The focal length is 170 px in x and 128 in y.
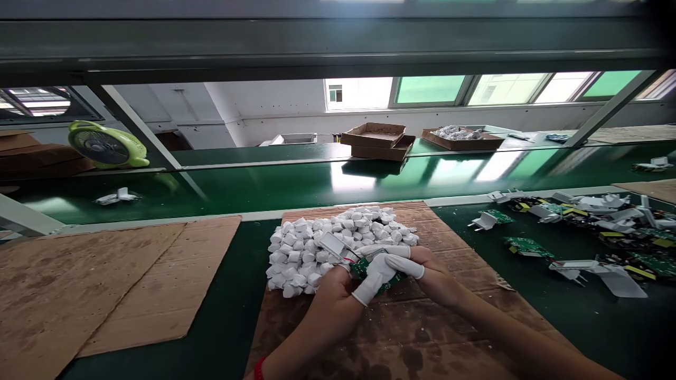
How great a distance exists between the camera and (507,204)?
0.450 metres

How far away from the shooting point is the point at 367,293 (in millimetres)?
169

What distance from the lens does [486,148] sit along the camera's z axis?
0.873 metres

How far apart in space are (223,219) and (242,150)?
5.394 ft

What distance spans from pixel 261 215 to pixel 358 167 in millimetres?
554

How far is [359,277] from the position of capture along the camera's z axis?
0.192 m

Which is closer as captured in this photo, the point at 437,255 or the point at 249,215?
the point at 437,255

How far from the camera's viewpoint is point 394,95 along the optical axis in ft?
6.188

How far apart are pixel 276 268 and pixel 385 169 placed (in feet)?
2.256

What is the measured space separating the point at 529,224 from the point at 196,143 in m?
2.400

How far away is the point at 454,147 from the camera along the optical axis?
2.894 feet

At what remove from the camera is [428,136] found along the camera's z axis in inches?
42.40

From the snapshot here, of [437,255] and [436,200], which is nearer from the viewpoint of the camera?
[437,255]

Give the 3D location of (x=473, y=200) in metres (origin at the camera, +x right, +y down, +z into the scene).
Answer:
(0.398, 0.044, 0.474)

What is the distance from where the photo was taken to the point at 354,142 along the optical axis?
2.556 ft

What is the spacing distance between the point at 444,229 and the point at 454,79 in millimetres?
2580

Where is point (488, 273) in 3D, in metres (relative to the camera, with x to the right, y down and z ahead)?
(0.259, 0.189, 0.278)

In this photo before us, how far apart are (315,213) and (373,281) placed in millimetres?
276

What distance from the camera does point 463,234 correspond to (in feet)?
1.176

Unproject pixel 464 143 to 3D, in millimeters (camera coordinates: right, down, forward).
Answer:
(680, -317, 866)
